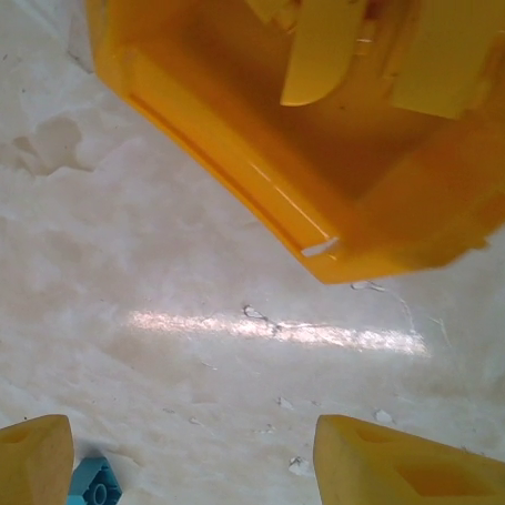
> Would lining up on the orange container at column 223, row 143 mean heading right? (yes/no)
Yes.
> If the end effector should aim straight at the blue brick at column 96, row 496, what in-plane move is needed?
6.2 cm to the left, then 18.3 cm down.
> Distance the end effector must still advance to draw level with the blue brick at column 96, row 496?
Approx. 12.2 cm.
> Along the direction of approach, how far does the orange container at column 223, row 143 lie ahead of the tips?
Approx. 8.1 cm.
> Say whether I should move up or down, in my camera's view, to point at the orange container at column 223, row 143.
Up.
